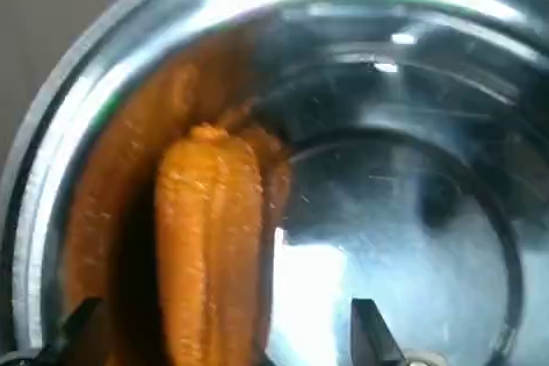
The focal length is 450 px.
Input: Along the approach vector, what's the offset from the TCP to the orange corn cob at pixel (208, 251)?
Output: about 36 millimeters
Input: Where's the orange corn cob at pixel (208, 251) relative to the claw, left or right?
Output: left
